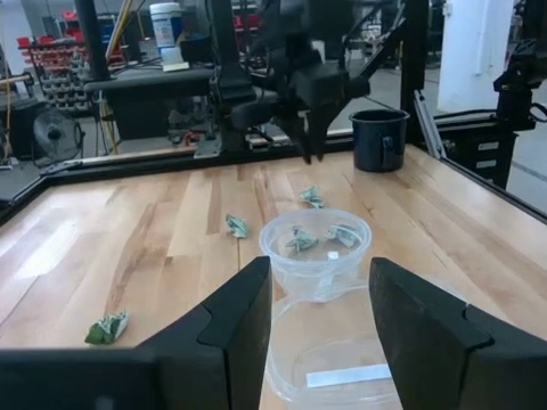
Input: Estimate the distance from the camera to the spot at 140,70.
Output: 113.2 centimetres, roughly.
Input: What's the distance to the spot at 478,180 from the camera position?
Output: Close to 56.3 centimetres.
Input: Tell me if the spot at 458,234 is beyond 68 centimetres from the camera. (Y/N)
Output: N
